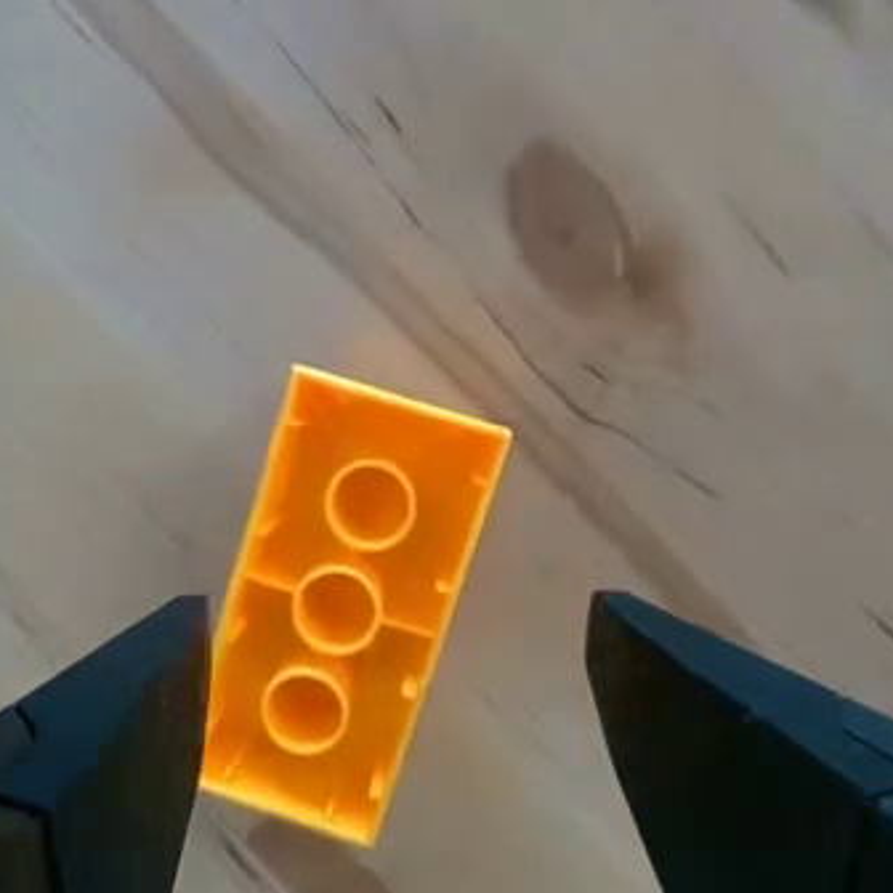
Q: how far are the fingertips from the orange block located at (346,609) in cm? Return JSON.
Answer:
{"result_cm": 1.5}
